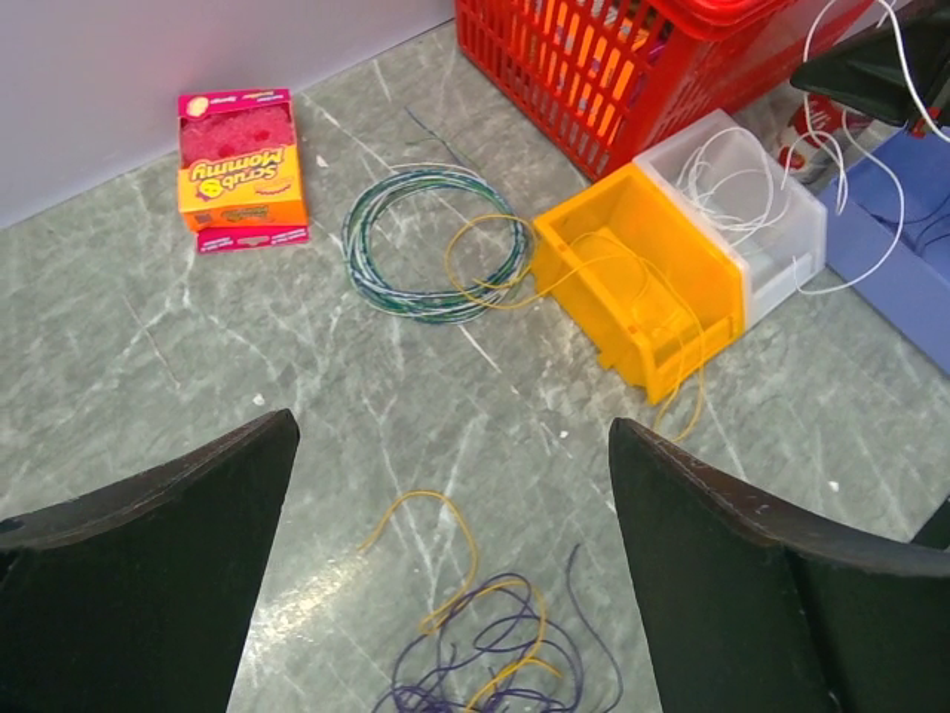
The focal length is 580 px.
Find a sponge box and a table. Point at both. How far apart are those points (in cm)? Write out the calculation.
Sponge box: pixel (239, 170), depth ≈ 51.9 cm
Table: pixel (180, 342), depth ≈ 49.4 cm
Offset across the image ≈ 16.1 cm
Depth offset = 51.9 - 49.4 = 2.5 cm
Distance = sqrt(offset across the image^2 + depth offset^2) = sqrt(16.1^2 + 2.5^2) = 16.3 cm
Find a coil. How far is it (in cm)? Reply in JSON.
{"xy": [429, 308], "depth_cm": 52.7}
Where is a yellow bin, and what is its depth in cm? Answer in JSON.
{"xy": [587, 305], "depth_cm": 50.0}
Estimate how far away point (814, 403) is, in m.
0.535
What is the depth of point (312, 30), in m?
0.573
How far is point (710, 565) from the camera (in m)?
0.087
